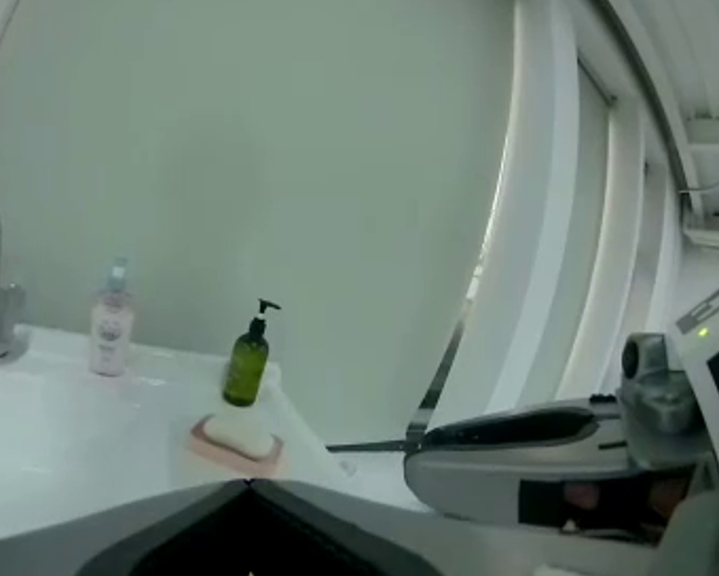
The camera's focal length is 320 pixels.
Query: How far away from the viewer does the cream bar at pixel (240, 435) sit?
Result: 35.9 centimetres
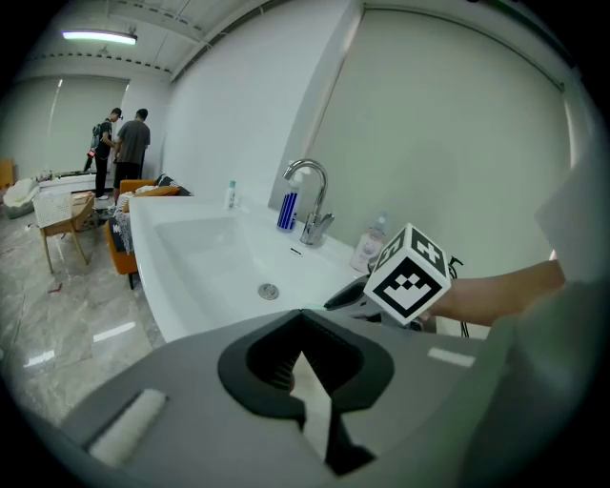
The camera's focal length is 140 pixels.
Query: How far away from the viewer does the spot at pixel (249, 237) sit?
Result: 53.5 centimetres
